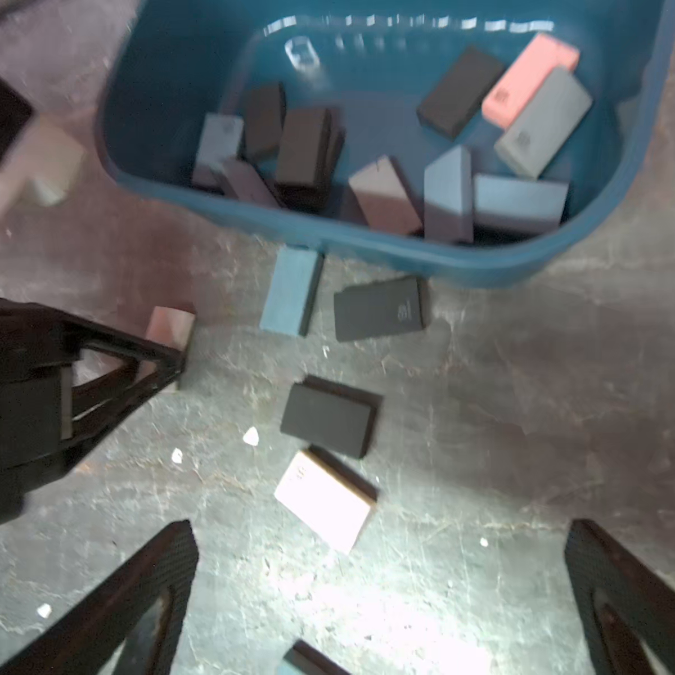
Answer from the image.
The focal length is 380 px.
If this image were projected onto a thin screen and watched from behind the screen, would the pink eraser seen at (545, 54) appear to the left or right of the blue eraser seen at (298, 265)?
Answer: left
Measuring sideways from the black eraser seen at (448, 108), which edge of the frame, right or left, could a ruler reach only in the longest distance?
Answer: left
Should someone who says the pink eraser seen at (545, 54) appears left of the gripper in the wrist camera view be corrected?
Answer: yes
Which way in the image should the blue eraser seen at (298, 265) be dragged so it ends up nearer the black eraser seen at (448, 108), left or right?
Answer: right
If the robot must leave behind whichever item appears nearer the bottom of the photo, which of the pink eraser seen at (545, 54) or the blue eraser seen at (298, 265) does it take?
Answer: the pink eraser
